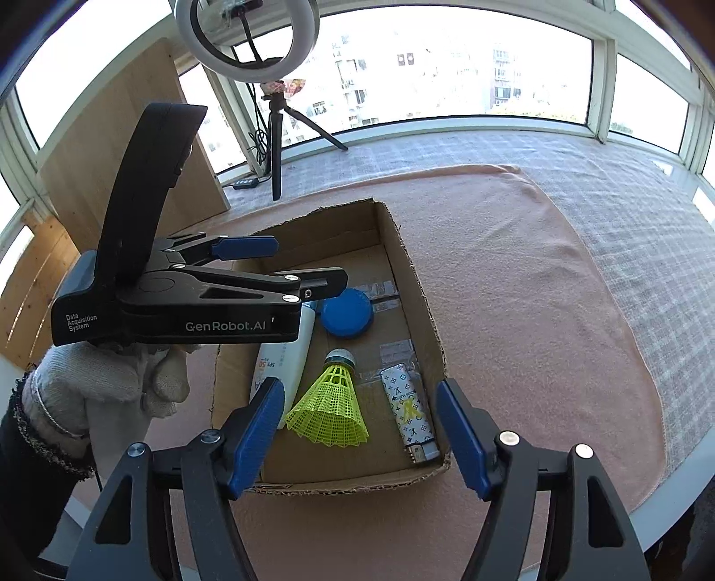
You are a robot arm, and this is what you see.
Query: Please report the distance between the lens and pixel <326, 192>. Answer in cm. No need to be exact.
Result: 42 centimetres
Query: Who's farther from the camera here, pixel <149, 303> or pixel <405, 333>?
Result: pixel <405, 333>
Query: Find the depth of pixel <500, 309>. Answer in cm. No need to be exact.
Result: 25 centimetres
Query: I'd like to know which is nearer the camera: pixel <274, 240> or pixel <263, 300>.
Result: pixel <263, 300>
